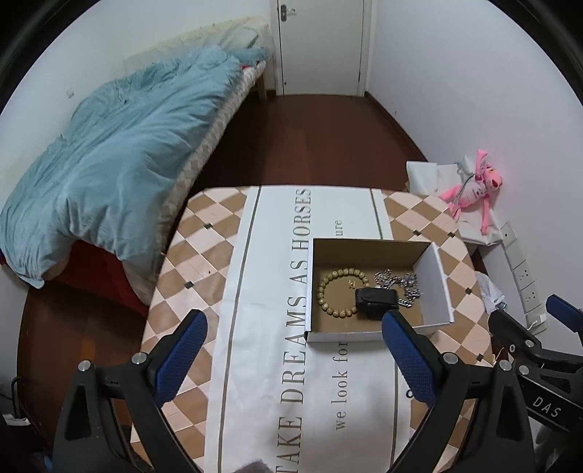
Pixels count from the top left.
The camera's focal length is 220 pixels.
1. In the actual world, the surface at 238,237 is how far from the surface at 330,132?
1.384 m
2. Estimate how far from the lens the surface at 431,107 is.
0.932 m
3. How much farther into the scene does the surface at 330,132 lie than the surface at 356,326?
1.155 m
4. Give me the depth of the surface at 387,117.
1.578 m
